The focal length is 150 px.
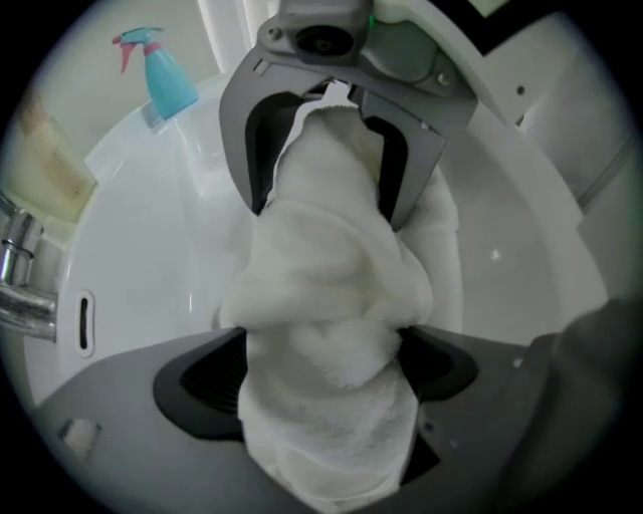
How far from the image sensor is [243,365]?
0.073 meters

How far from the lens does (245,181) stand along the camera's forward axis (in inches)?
3.35

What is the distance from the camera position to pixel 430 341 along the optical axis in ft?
0.184

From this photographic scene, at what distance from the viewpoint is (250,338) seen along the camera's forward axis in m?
0.080

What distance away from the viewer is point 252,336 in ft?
0.260

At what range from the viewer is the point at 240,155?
70 millimetres

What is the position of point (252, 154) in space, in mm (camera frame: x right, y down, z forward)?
(-40, -57, 71)

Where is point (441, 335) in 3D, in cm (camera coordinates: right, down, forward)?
(5.9, 4.0, 5.9)

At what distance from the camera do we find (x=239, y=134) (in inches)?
2.37

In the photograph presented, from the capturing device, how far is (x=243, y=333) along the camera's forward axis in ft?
0.247

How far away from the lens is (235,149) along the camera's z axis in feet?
0.222
